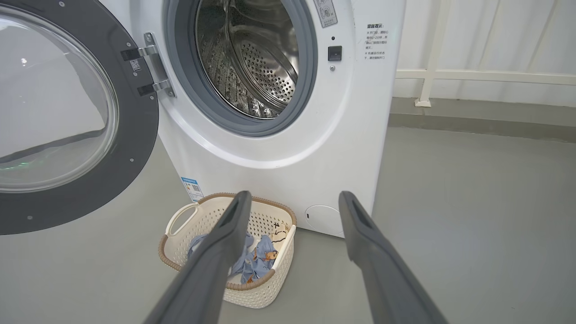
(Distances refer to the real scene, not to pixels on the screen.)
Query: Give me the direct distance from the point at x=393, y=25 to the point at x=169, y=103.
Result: 483mm.
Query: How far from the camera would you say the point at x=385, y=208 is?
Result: 641mm.
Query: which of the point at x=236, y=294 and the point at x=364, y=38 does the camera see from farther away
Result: The point at x=236, y=294.
